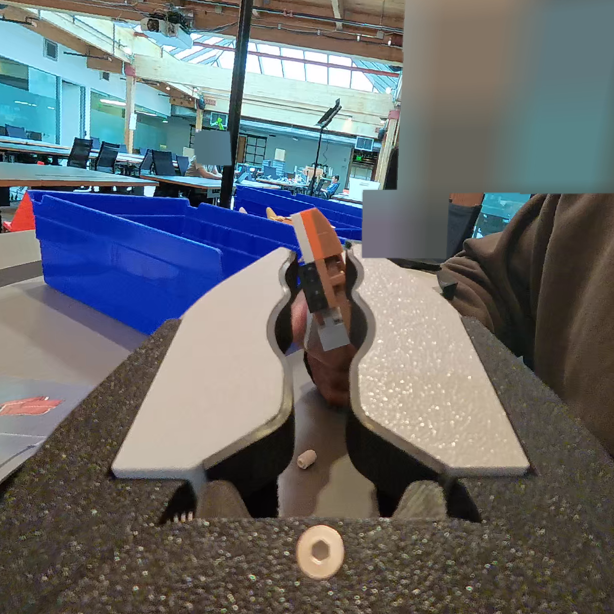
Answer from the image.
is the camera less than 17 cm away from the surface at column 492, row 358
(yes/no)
Yes
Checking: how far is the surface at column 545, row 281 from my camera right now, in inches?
14.1 in or so.
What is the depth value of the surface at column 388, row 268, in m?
The depth is 0.111 m.
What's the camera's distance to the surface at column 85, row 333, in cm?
Depth: 36.2 cm.
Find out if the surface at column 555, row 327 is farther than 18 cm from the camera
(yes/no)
Yes
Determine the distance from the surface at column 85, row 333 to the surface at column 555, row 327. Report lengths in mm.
421 mm or so.
